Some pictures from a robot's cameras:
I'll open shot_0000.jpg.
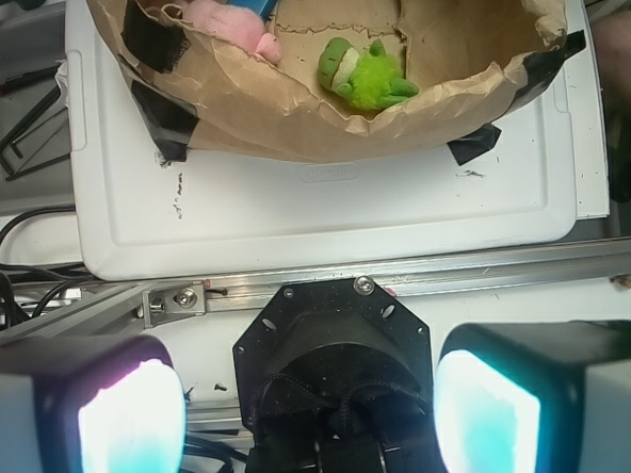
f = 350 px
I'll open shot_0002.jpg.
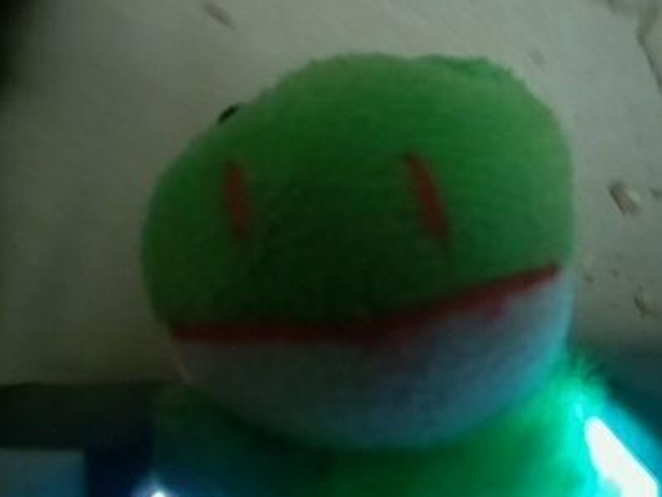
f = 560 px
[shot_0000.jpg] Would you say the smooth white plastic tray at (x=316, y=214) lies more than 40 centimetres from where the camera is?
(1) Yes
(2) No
2
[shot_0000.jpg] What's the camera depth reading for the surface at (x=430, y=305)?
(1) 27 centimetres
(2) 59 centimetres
1
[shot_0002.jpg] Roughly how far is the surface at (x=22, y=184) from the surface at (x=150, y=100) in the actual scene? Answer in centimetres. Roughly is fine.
2 centimetres
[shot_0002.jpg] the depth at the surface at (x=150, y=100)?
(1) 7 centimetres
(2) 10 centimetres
1
